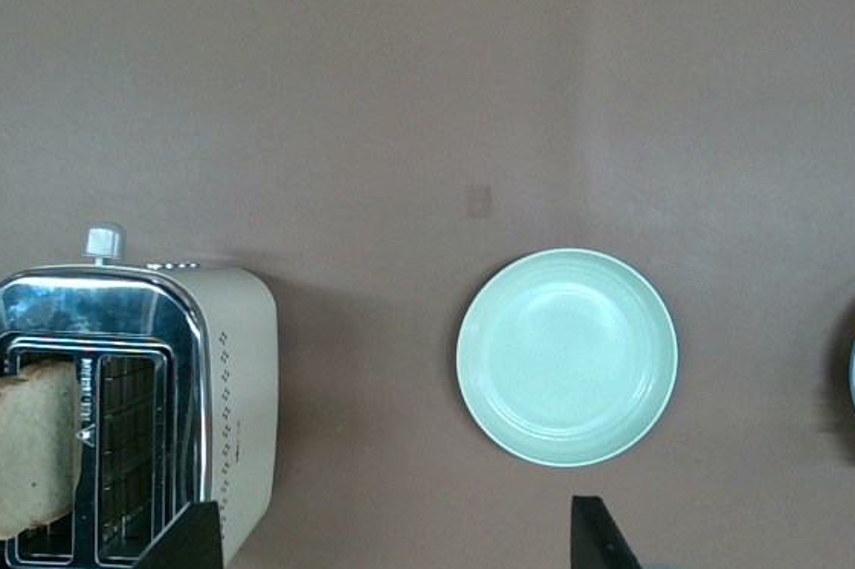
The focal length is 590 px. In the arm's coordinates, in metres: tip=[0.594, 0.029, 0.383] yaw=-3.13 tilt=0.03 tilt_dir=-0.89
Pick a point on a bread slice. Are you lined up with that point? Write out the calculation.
Bread slice: pixel (16, 449)
Going straight down, the gripper lands at: (434, 327)
Offset right in the image ≈ -0.250 m
Offset up in the image ≈ -0.043 m
Image right, in the arm's axes = (cos(yaw), sin(yaw)) = (cos(-3.13), sin(-3.13)) = (-1.000, -0.012)
Image up, in the arm's axes = (-sin(yaw), cos(yaw)) = (0.012, -1.000)
Move = offset right × image right + offset up × image up = -0.250 × (-1.000, -0.012) + (-0.043) × (0.012, -1.000) = (0.249, 0.046) m
New position = tip + move = (0.594, 0.029) + (0.249, 0.046) = (0.843, 0.075) m
Distance to move = √(0.249² + 0.046²) = 0.253 m
Lined up (within 0.02 m)? 0.253 ≥ 0.02, so no
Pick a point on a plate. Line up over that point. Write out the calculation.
Plate: pixel (565, 347)
Going straight down, the gripper lands at: (434, 327)
Offset right in the image ≈ 0.122 m
Offset up in the image ≈ -0.018 m
Image right, in the arm's axes = (cos(yaw), sin(yaw)) = (cos(-3.13), sin(-3.13)) = (-1.000, -0.012)
Image up, in the arm's axes = (-sin(yaw), cos(yaw)) = (0.012, -1.000)
Move = offset right × image right + offset up × image up = 0.122 × (-1.000, -0.012) + (-0.018) × (0.012, -1.000) = (-0.122, 0.017) m
New position = tip + move = (0.594, 0.029) + (-0.122, 0.017) = (0.472, 0.046) m
Distance to move = √((-0.122)² + 0.017²) = 0.123 m
Lined up to begin with (within 0.02 m)? 0.123 ≥ 0.02, so no
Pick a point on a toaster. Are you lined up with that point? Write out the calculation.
Toaster: pixel (168, 342)
Going straight down, the gripper lands at: (434, 327)
Offset right in the image ≈ -0.163 m
Offset up in the image ≈ 0.018 m (as if seen from straight overhead; perspective puts the point's pixel below the landing spot)
Image right, in the arm's axes = (cos(yaw), sin(yaw)) = (cos(-3.13), sin(-3.13)) = (-1.000, -0.012)
Image up, in the arm's axes = (-sin(yaw), cos(yaw)) = (0.012, -1.000)
Move = offset right × image right + offset up × image up = -0.163 × (-1.000, -0.012) + 0.018 × (0.012, -1.000) = (0.163, -0.016) m
New position = tip + move = (0.594, 0.029) + (0.163, -0.016) = (0.757, 0.013) m
Distance to move = √(0.163² + (-0.016)²) = 0.164 m
Lined up (within 0.02 m)? 0.164 ≥ 0.02, so no
